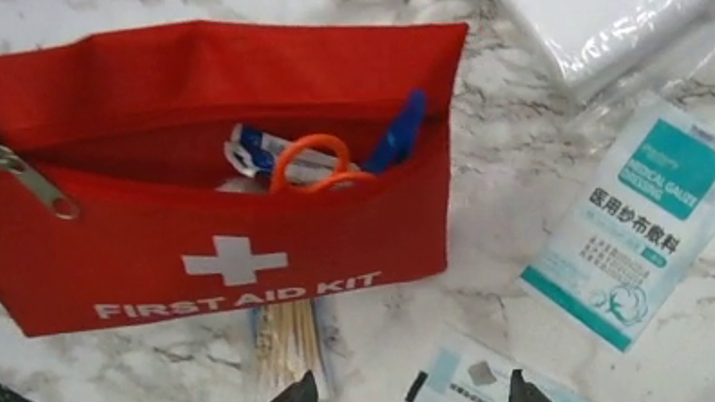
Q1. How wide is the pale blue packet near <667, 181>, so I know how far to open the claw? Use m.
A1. My estimate is 0.056 m.

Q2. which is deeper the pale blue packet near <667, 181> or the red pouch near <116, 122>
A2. The pale blue packet, by depth.

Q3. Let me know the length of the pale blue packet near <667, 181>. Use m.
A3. It measures roughly 0.098 m.

